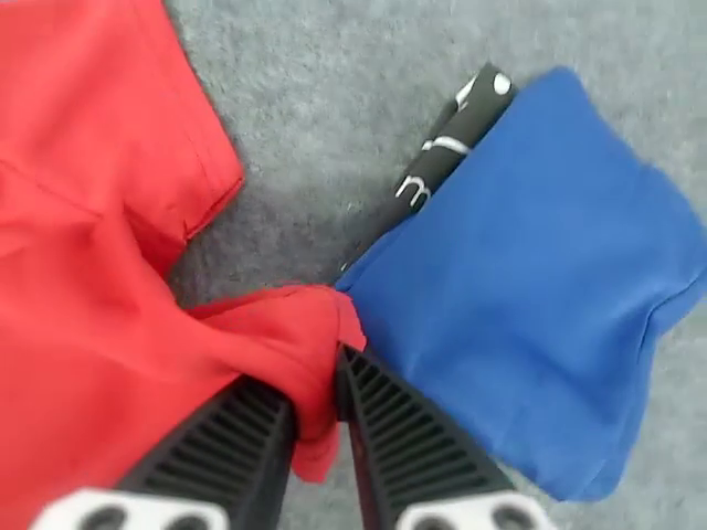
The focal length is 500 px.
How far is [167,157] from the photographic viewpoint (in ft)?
0.658

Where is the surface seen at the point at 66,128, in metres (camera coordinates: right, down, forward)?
(-0.111, -0.051, 0.187)

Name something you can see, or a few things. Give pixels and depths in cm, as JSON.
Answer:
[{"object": "folded blue shirt", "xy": [529, 309], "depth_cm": 23.4}]

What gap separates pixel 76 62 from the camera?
19.1 cm

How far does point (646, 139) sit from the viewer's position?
315 mm

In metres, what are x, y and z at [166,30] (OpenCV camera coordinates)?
(-0.084, -0.100, 0.212)

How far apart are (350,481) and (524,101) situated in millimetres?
197

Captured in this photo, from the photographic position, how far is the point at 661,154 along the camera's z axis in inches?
12.51

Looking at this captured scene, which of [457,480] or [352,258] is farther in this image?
[352,258]

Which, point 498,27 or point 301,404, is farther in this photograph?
point 498,27

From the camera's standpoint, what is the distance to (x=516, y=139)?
23.5cm

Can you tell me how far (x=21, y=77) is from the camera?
0.182 metres

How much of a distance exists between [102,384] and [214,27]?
0.167 m

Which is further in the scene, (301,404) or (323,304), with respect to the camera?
(323,304)

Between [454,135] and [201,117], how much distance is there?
0.389ft

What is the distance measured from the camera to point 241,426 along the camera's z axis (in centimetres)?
9.8

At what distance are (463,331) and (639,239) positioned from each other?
0.106 meters

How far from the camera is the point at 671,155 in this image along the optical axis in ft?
1.052
